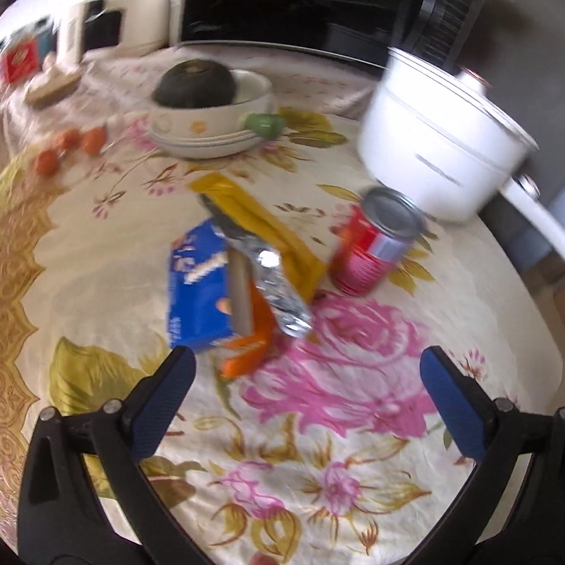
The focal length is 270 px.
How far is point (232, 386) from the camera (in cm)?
16.7
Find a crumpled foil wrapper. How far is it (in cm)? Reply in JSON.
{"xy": [275, 282], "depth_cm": 15.8}
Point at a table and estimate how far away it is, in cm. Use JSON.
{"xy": [470, 278], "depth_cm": 28.7}
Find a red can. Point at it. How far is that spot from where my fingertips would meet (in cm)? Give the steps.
Where the fingertips would meet: at (306, 343), depth ≈ 13.1 cm
Red can: at (370, 243), depth ≈ 16.9 cm
Forward = object depth - fingertip depth = 16.9 - 13.1 = 3.8 cm
Right of the fingertips ≈ 4.2 cm
Down from the fingertips ≈ -5.5 cm
Straight-line distance = sqrt(forward^2 + right^2 + down^2) = sqrt(3.8^2 + 4.2^2 + (-5.5)^2) = 7.9 cm
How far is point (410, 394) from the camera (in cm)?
18.8
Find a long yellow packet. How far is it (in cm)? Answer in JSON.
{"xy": [257, 222], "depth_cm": 17.3}
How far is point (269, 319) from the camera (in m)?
0.179
